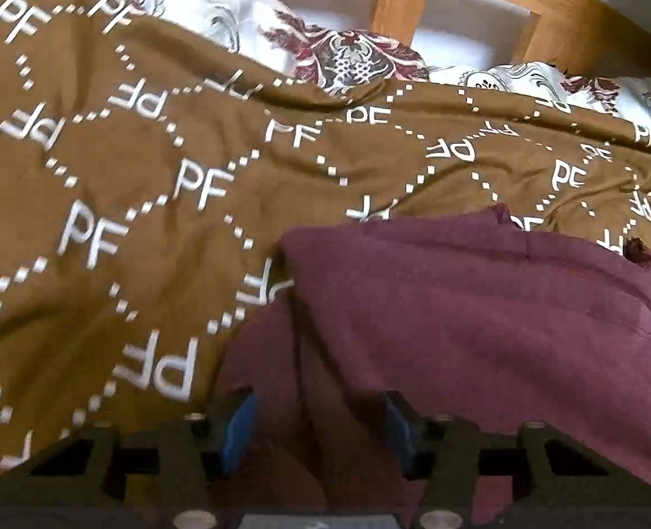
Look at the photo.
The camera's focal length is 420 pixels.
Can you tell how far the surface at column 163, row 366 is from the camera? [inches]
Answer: 6.1 in
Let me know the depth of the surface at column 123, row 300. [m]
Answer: 0.171 m
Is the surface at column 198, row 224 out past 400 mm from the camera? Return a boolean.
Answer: false
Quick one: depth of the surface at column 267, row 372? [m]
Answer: 0.158 m
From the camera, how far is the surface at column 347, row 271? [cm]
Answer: 17.7 cm
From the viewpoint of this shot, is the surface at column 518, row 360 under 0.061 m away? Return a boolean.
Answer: false
